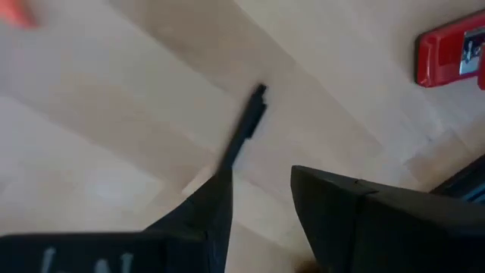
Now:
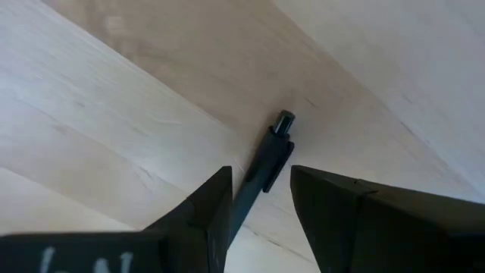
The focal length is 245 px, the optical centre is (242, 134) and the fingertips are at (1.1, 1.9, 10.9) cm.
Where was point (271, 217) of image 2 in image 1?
[252, 161]
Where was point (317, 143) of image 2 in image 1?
[281, 104]
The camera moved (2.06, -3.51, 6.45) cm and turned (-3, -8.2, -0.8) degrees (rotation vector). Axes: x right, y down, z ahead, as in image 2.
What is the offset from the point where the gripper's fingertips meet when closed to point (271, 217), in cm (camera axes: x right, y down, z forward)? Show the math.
In image 1: (252, 161)
Lens distortion: small
Corrected for the turn = (252, 161) rotated by (3, 8.2, 0.8) degrees = (287, 149)
Parallax in y = 149 − 217 = -68 px
Pixels from centre = 149 − 134 = 15 px
Depth = (focal length × move down − pixels from centre × move ahead) / parallax = (245 × (-3.51) − 15 × 6.45) / (-68) = (-859.95 − 96.75) / (-68) = -956.7 / (-68) = 14.1 cm
Right of the camera = (x − centre x) × depth / focal length = (271 − 242) × 14.1 / 245 = 1.7 cm
Down from the camera = (y − centre y) × depth / focal length = (217 − 134) × 14.1 / 245 = 4.8 cm
From the fingertips = (right, down, depth) − fingertips = (1.7, 4.8, 14.1) − (1.1, 1.9, 10.9) = (0.6, 2.9, 3.2) cm
Between the fingers? no
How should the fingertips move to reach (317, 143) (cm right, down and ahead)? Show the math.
In image 1: (281, 104)
Lens distortion: small
Corrected for the turn = (281, 104) rotated by (3, 8.2, 0.8) degrees = (319, 90)
Parallax in y = 90 − 143 = -53 px
Pixels from centre = 90 − 134 = -44 px
Depth = (focal length × move down − pixels from centre × move ahead) / parallax = (245 × (-3.51) − (-44) × 6.45) / (-53) = (-859.95 − (-283.8)) / (-53) = -576.15 / (-53) = 10.9 cm
Right of the camera = (x − centre x) × depth / focal length = (317 − 242) × 10.9 / 245 = 3.3 cm
Down from the camera = (y − centre y) × depth / focal length = (143 − 134) × 10.9 / 245 = 0.4 cm
From the fingertips = (right, down, depth) − fingertips = (3.3, 0.4, 10.9) − (1.1, 1.9, 10.9) = (2.2, -1.5, 0.0) cm
Between the fingers? maybe
